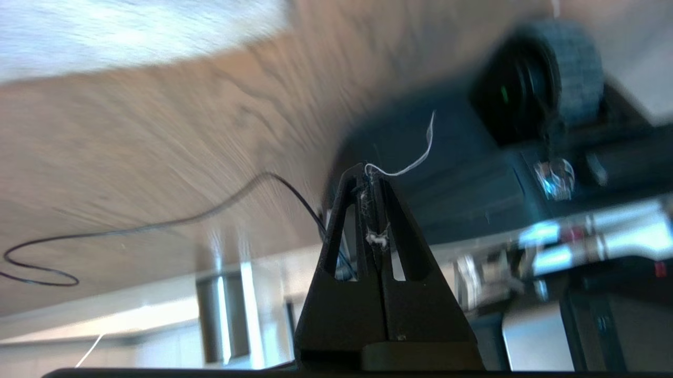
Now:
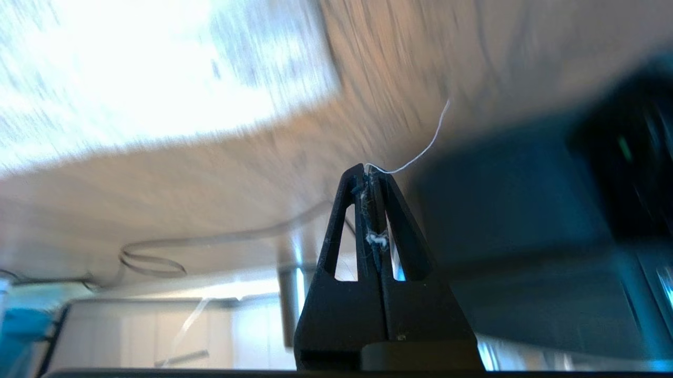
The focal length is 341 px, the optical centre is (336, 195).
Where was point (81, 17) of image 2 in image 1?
out of view
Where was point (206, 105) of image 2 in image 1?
[182, 39]
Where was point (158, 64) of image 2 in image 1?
out of view
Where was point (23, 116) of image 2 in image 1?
out of view
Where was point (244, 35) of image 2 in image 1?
out of view
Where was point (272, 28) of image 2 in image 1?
out of view
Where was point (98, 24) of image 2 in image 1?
out of view
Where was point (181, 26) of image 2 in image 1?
out of view
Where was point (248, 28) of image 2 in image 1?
out of view
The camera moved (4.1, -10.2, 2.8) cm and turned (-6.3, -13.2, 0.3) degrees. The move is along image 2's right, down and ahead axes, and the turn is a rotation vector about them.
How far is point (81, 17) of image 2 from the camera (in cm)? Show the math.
Match in image 1: out of view, so can't triangulate
Depth by eye: about 19.9 cm
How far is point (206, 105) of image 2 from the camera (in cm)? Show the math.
Match in image 1: (182, 39)
Lens distortion: small
With the camera's turn undone = (182, 39) rotated by (6.3, 13.2, -0.3) degrees = (262, 6)
Shift in y = 6 - 105 = -99 px
Pixels from centre = 6 - 195 = -189 px
Depth = (focal length * move down - pixels from centre * move ahead) / shift = (341 * (-10.2) - (-189) * 2.8) / (-99) = (-3478.2 - (-529.2)) / (-99) = -2949 / (-99) = 29.8 cm
